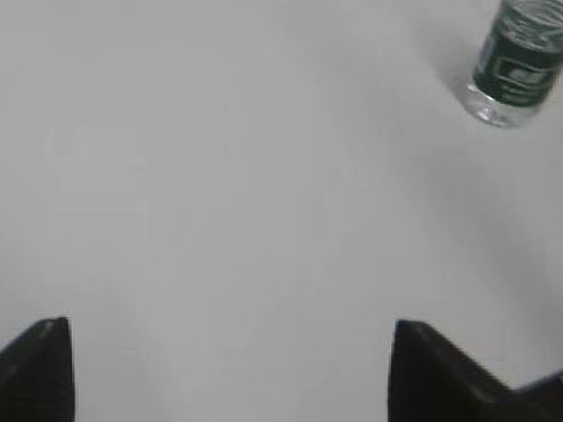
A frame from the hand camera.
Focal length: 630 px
Q: What lateral and vertical jog brings the TCP onto the line toward the bottle at [529, 32]? Answer in inches.
A: right: 8.5in, up: 0.8in
Q: What's the along-axis gap between the gripper tips and the bottle at [529, 32]? Answer in inches.
A: approximately 14.3in
